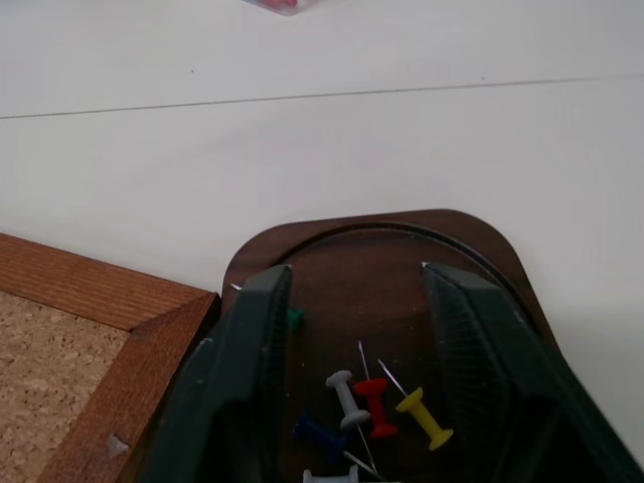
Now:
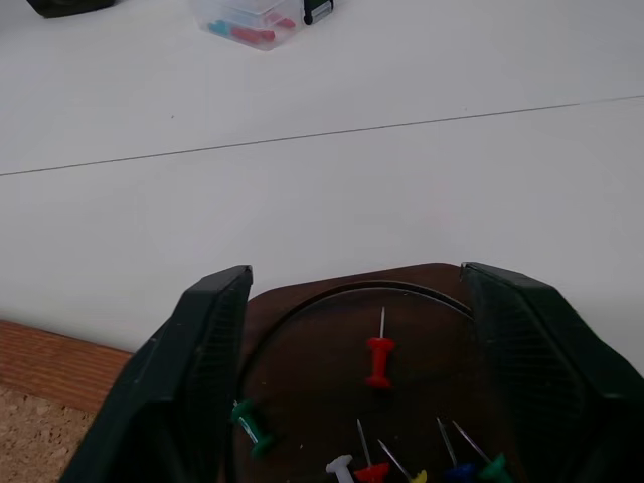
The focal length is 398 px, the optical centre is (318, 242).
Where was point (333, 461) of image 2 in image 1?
[333, 375]
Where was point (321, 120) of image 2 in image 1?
[337, 81]
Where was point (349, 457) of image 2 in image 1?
[349, 373]
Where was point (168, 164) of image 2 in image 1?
[185, 113]
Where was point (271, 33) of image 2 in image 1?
[293, 0]
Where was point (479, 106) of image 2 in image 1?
[494, 76]
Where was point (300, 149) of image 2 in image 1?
[315, 106]
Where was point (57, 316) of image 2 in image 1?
[72, 242]
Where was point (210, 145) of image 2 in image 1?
[227, 98]
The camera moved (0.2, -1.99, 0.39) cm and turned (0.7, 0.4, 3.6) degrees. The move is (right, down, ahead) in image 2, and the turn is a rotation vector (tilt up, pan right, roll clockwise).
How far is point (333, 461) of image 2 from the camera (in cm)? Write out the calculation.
In image 1: (333, 375)
Lens distortion: small
With the camera's turn undone = (333, 375) rotated by (-0.7, -0.4, -3.6) degrees = (339, 379)
Shift in y = 379 − 461 = -82 px
Pixels from centre = 379 − 242 = 137 px
Depth = (focal length × move down − pixels from centre × move ahead) / shift = (398 × (-1.99) − 137 × 0.39) / (-82) = (-792.02 − 53.43) / (-82) = -845.45 / (-82) = 10.3 cm
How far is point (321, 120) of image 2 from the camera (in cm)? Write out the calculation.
In image 1: (337, 81)
Lens distortion: small
With the camera's turn undone = (337, 81) rotated by (-0.7, -0.4, -3.6) degrees = (324, 86)
Shift in y = 86 − 120 = -34 px
Pixels from centre = 86 − 242 = -156 px
Depth = (focal length × move down − pixels from centre × move ahead) / shift = (398 × (-1.99) − (-156) × 0.39) / (-34) = (-792.02 − (-60.84)) / (-34) = -731.18 / (-34) = 21.5 cm
